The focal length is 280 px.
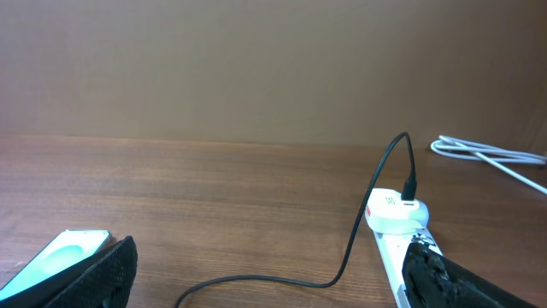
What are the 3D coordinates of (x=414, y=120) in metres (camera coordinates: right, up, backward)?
(0.315, 0.072, -0.606)

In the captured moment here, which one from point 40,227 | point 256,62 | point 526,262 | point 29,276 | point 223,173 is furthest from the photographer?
point 256,62

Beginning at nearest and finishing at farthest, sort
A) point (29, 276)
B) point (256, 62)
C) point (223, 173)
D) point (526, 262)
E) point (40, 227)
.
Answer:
point (29, 276) < point (526, 262) < point (40, 227) < point (223, 173) < point (256, 62)

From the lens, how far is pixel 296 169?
1.764 ft

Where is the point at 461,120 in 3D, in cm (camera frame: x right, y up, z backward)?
(41.7, 7.2, -59.9)

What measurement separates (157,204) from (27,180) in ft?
0.86

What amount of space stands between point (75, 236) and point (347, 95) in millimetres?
530

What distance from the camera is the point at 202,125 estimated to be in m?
0.64

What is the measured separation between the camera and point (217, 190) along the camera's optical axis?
1.536 ft

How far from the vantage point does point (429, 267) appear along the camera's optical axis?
0.262ft

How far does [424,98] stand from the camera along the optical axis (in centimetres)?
58.3

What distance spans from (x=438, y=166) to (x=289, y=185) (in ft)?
1.04

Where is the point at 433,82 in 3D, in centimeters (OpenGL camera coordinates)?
(33.6, 14.5, -56.8)

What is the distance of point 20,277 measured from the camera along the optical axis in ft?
0.97

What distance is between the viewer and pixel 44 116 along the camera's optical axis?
2.169ft

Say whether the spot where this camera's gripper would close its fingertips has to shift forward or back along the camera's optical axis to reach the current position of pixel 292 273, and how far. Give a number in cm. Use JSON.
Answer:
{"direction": "forward", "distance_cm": 22.0}

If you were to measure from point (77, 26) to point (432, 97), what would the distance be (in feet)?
2.47

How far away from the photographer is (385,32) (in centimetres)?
53.3

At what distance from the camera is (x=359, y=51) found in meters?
0.55

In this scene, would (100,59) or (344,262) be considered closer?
(344,262)

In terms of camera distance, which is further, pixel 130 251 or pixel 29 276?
pixel 29 276

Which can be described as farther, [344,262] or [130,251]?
[344,262]

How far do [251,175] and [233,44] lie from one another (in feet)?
0.88

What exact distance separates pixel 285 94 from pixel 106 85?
1.311 feet

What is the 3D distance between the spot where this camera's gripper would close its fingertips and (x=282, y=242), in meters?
0.28

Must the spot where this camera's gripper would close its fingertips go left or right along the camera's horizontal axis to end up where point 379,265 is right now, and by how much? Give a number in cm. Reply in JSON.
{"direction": "right", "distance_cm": 12.9}

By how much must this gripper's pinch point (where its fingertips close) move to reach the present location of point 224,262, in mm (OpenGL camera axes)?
(-55, -94, -233)
